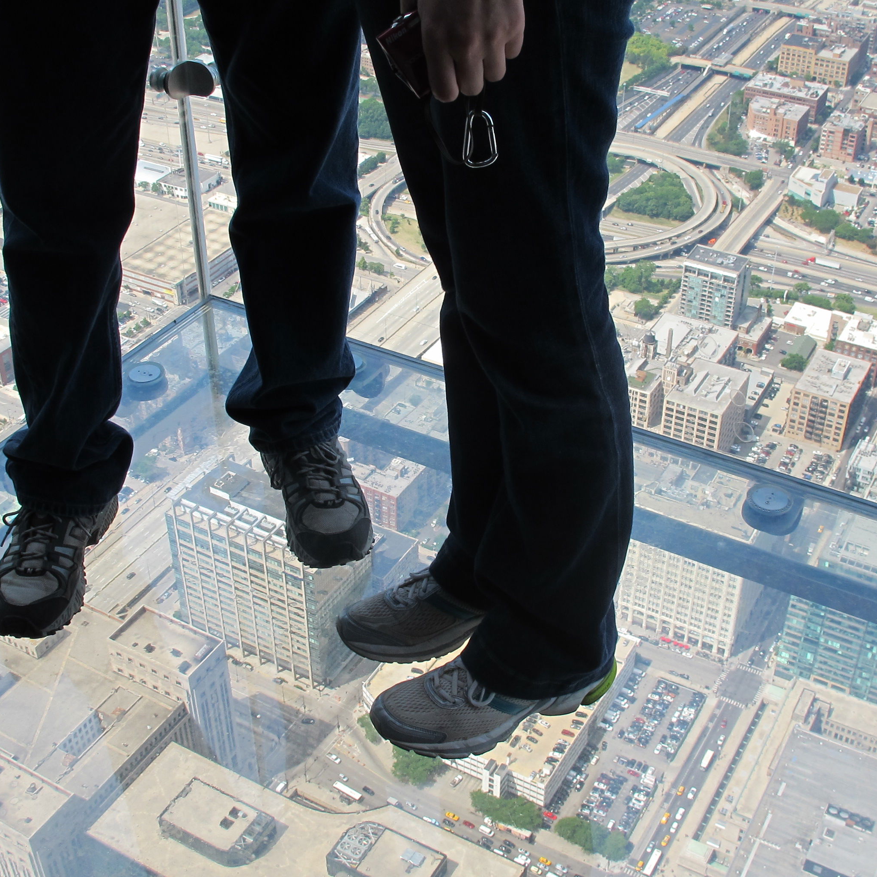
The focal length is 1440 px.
From this vantage point, how far off is the gray hiking shoe at pixel (463, 711) in feet? Round it. Approximately 5ft.
Tell me the distance from the viewpoint to the surface at (44, 334). (Unit: feet) Round it. Approximately 5ft.
Depth of the black hiking shoe at pixel (43, 571) from the viewer in feet? Round it. Approximately 6ft.
Could you tell me how far apart the black hiking shoe at pixel (43, 571) and the gray hiking shoe at pixel (463, 711) really are in feet? Round it. Approximately 2ft.
